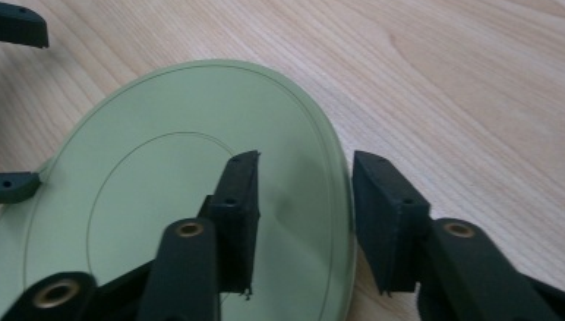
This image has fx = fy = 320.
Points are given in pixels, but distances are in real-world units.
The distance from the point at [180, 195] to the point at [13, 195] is 87 mm.
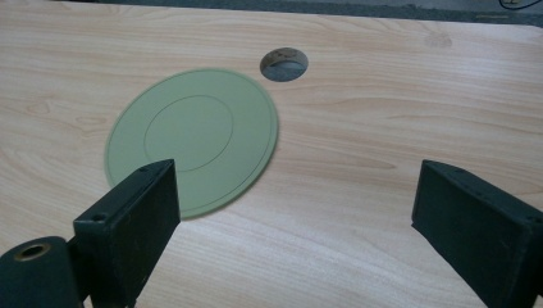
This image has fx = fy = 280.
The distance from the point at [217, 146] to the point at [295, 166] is 70 mm.
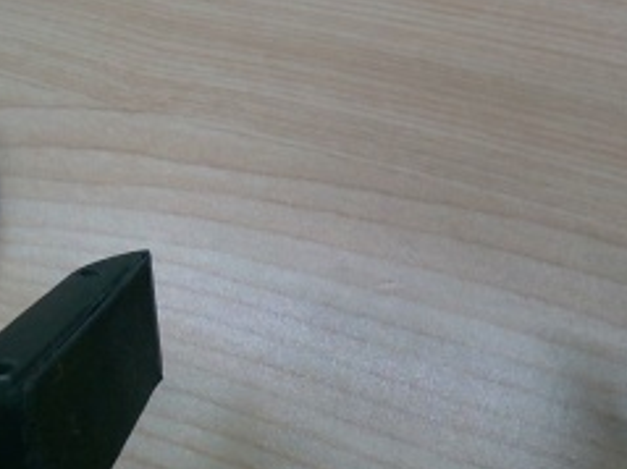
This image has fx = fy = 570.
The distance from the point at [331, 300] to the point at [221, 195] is 40 mm.
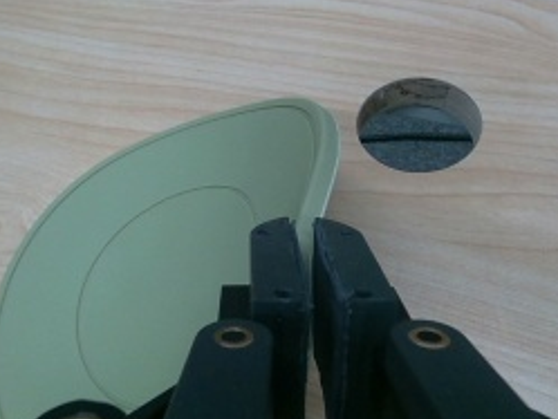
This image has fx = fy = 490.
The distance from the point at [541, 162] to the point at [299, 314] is 150 mm.
